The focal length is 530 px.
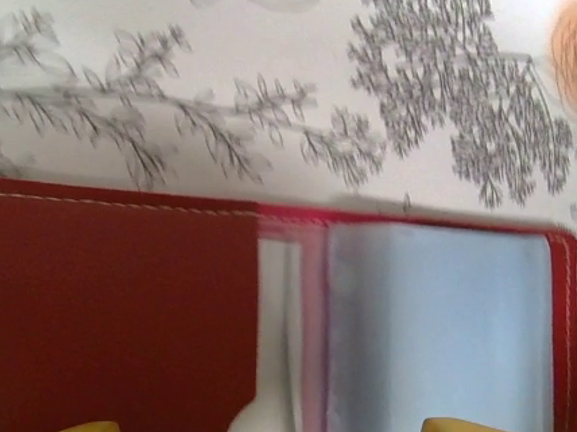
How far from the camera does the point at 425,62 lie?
0.142 m

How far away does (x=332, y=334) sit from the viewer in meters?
0.120

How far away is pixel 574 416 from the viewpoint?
0.153 metres

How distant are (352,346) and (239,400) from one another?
0.031 meters

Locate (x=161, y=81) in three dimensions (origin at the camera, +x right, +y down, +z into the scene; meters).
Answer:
(-0.026, -0.028, 0.109)

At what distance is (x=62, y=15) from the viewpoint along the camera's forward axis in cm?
10.2

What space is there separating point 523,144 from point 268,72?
0.081 metres

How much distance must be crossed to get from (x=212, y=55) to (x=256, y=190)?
3.1 cm

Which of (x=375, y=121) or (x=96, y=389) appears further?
(x=375, y=121)

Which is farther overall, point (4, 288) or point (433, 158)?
point (433, 158)

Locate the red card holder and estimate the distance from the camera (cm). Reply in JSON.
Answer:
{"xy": [96, 318], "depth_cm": 9.4}

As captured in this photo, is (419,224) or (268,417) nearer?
(268,417)

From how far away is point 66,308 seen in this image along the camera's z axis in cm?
9.2

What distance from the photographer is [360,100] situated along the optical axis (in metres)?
0.132

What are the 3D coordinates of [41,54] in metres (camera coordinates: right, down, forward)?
(-0.047, -0.031, 0.099)

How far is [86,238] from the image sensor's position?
96 mm

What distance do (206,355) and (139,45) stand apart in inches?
2.55

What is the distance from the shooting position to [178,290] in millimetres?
101
